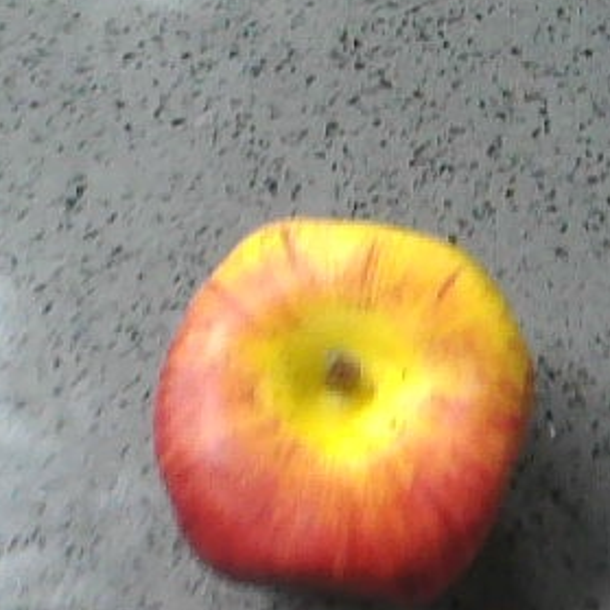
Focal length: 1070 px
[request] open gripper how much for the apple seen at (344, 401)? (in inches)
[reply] 2.4 in wide.
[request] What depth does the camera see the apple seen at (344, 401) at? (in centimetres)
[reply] 17.9 cm or so.
